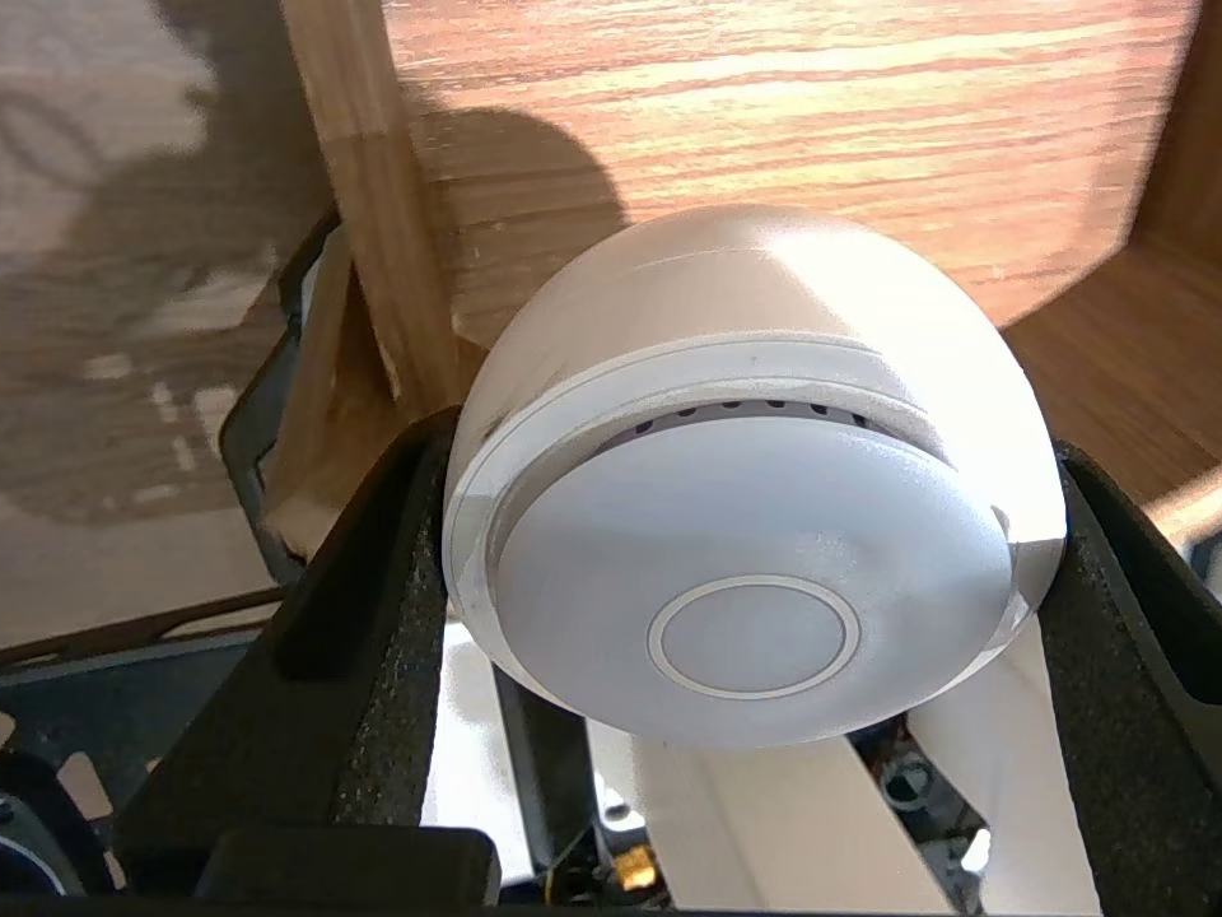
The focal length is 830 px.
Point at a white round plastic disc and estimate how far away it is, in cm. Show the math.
Pixel: (755, 575)
Endpoints: (497, 604), (1010, 557)
Size in pixels = sqrt((1010 - 497)**2 + (604 - 557)**2) = 515 px
Physical size ~ 6.6 cm
Distance = focal length * physical size / size in pixels = 830 * 6.6 / 515 = 10.6 cm
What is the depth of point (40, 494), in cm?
79.3
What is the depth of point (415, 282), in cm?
18.7
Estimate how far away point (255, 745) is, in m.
0.074
